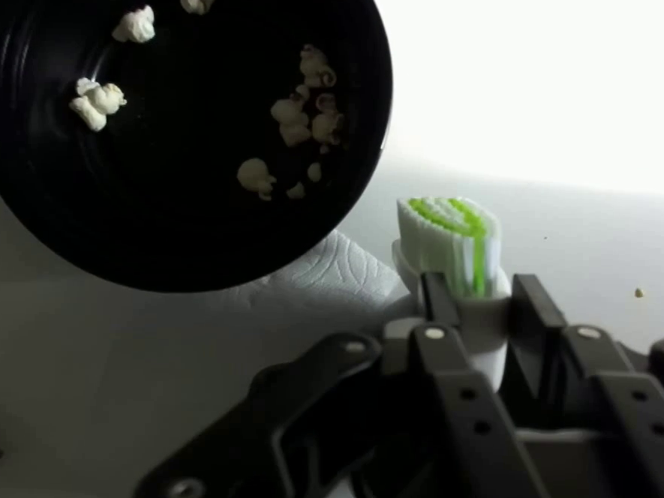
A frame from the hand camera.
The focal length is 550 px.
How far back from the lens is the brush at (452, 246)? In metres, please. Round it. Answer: approximately 0.18 metres
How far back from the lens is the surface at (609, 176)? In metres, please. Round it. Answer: approximately 0.29 metres
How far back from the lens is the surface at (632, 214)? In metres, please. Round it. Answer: approximately 0.29 metres
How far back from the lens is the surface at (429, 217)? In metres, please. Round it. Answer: approximately 0.19 metres
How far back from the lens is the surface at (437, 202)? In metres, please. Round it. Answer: approximately 0.20 metres
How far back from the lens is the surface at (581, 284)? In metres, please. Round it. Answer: approximately 0.29 metres
